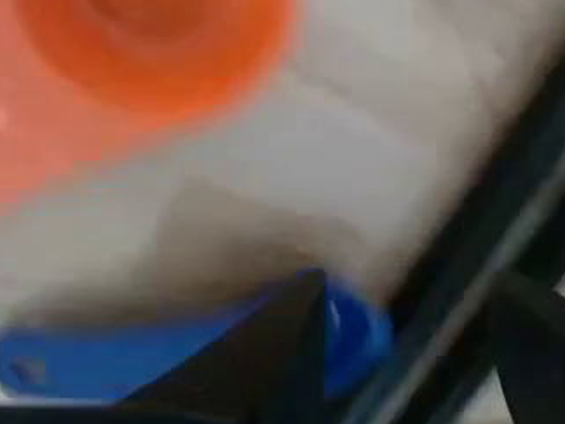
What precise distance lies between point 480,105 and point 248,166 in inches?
3.62

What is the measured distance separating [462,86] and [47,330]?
0.17 meters

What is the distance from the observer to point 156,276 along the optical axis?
7.90 inches

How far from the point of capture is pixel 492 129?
8.49 inches

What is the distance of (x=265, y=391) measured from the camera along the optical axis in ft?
0.22

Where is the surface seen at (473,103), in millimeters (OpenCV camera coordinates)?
(73, -41, 206)

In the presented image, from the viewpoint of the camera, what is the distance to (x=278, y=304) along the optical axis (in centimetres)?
8.8

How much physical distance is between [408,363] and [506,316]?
0.17 meters

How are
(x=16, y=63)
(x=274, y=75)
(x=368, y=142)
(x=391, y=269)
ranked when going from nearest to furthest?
(x=16, y=63)
(x=274, y=75)
(x=368, y=142)
(x=391, y=269)

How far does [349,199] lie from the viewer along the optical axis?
0.692 feet

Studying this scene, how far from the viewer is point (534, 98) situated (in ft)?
0.69

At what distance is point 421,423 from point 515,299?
218mm

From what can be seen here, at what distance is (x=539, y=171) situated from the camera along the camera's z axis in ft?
0.71

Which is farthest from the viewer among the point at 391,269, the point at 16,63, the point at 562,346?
the point at 391,269

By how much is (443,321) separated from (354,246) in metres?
0.06

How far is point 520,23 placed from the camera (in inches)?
7.59

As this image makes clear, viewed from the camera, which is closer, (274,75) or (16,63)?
(16,63)

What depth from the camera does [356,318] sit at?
218mm

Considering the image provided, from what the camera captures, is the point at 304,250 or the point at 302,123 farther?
the point at 304,250

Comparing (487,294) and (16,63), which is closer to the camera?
(16,63)

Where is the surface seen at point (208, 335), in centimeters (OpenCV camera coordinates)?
(-2.4, 4.1, 19.6)

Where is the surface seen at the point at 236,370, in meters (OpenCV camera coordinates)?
(-0.005, 0.019, 0.068)

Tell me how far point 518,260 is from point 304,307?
0.19 m
